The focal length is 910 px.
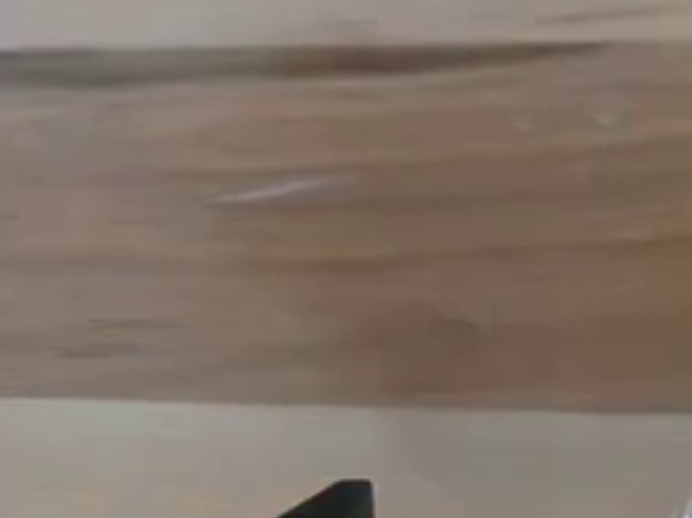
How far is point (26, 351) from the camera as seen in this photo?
133 mm

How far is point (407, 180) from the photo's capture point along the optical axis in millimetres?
107

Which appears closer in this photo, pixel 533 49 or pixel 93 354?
pixel 533 49

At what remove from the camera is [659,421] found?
0.359 feet

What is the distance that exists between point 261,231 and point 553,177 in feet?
0.119

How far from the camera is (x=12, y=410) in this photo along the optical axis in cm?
13.8

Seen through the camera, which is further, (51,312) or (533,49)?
(51,312)

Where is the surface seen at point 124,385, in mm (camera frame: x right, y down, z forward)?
(-29, 17, 131)

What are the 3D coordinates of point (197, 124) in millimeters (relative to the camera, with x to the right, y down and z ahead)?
(-16, -15, 112)

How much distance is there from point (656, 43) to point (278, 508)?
0.267 feet

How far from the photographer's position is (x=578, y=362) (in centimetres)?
11.0

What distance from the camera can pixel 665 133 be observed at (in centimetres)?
9.6

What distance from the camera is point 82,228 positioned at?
4.82 inches

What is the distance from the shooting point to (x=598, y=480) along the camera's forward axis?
11.5 cm

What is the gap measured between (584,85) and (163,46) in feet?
0.154

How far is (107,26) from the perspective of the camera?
0.111m

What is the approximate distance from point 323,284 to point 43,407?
4.7 cm

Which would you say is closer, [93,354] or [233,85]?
[233,85]

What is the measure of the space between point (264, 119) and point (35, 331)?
0.046 metres

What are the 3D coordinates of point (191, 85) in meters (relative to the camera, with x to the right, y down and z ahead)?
(-0.017, -0.019, 0.111)

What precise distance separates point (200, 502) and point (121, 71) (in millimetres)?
61
